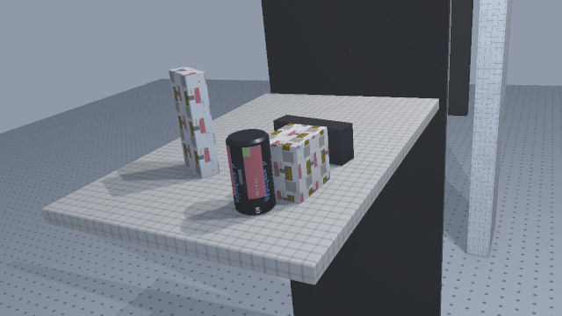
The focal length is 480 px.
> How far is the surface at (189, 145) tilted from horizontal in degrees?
90
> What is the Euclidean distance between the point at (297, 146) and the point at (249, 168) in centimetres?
8.2
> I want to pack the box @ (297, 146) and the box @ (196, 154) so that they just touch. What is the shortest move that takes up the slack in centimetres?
13.4
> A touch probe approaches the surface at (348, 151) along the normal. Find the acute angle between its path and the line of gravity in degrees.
90
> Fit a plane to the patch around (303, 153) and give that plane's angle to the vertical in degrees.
0
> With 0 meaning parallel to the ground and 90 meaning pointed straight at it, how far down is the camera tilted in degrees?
21
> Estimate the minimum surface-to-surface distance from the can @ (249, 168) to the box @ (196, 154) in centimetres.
13.9
